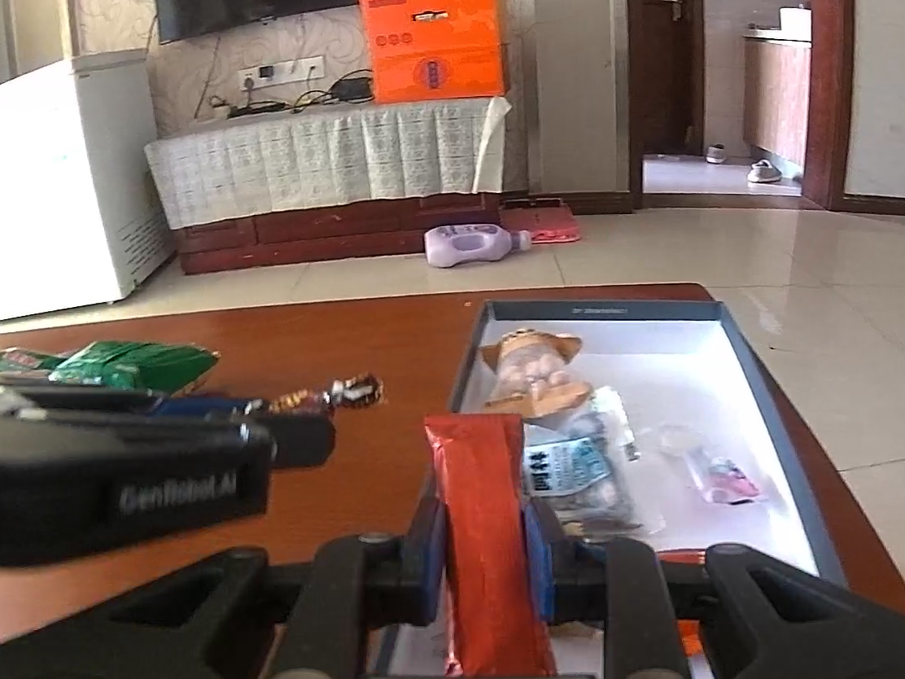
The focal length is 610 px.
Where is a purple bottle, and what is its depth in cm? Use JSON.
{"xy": [450, 247], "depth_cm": 182.7}
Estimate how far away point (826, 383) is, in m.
1.203
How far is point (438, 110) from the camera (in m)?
1.736
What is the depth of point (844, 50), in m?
1.987
